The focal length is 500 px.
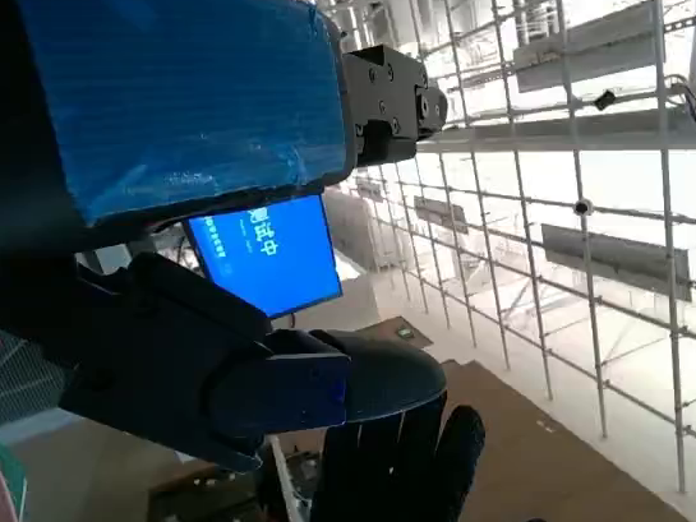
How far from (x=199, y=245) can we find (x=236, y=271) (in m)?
0.12

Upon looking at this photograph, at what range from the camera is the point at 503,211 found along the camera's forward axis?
3774 millimetres

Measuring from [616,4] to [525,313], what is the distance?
6.989 feet

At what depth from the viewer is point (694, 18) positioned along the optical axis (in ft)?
6.53

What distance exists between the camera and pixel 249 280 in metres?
1.33

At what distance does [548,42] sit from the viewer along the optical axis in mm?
2790

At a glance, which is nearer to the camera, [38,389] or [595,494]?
[38,389]

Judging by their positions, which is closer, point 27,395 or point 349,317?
point 27,395

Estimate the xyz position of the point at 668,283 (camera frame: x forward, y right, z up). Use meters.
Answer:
(2.588, 1.689, -0.122)

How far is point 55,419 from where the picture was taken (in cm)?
122.9

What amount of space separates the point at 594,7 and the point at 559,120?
60.6 centimetres

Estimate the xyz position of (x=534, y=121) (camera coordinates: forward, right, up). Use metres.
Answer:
(3.086, 1.155, 0.861)

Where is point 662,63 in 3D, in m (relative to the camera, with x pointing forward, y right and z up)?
(2.153, 1.368, 0.862)

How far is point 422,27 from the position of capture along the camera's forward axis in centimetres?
396.0

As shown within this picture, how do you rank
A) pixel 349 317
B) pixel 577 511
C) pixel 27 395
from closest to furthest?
pixel 27 395, pixel 577 511, pixel 349 317

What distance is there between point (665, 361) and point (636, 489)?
0.79 m

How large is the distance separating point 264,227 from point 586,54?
7.030ft

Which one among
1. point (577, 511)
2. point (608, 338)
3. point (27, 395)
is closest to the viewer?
point (27, 395)

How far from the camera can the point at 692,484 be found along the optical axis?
7.621 feet

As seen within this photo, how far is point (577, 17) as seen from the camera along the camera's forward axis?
8.501 feet

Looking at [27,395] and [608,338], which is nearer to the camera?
[27,395]

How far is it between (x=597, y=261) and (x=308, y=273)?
7.601 feet

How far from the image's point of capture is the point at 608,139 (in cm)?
257.3
